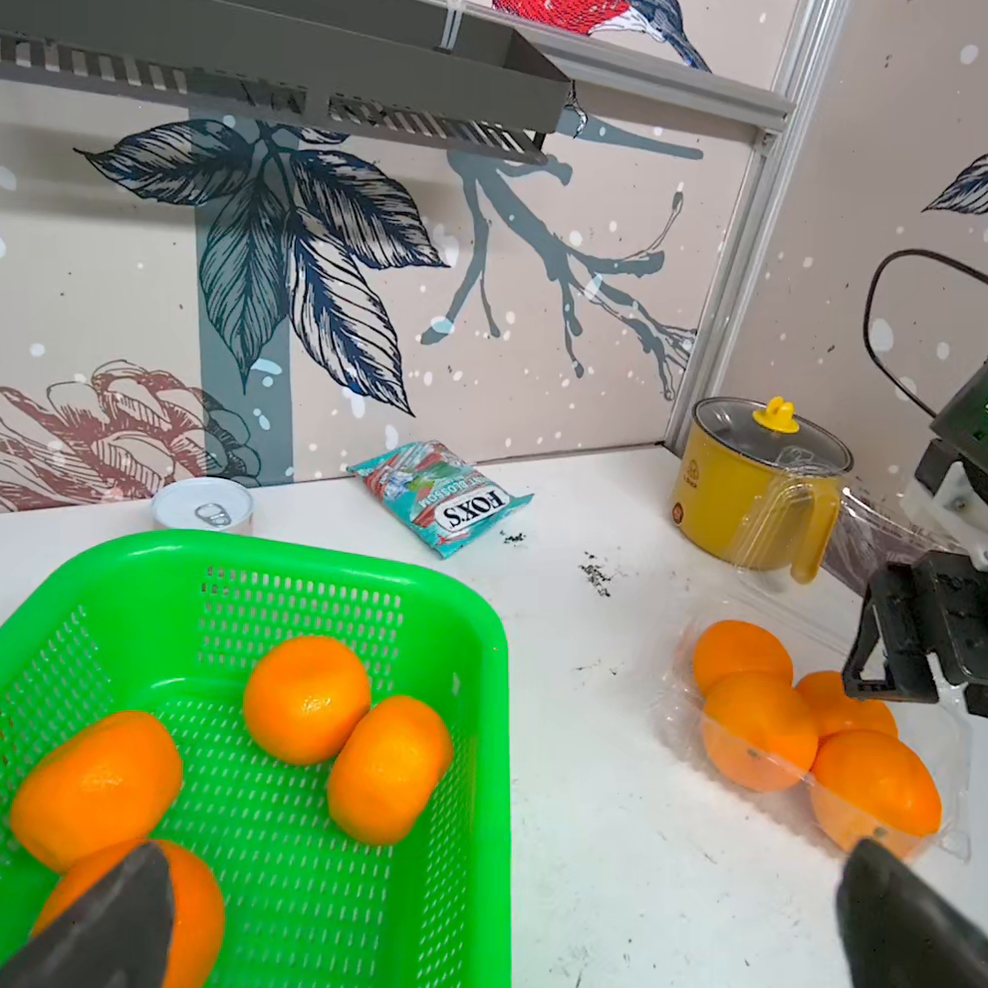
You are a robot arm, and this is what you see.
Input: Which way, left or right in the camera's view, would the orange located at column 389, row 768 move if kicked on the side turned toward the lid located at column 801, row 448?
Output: Left.
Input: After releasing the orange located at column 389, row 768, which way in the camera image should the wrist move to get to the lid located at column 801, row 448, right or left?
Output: Right.
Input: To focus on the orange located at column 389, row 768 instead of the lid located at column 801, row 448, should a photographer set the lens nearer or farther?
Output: Nearer.
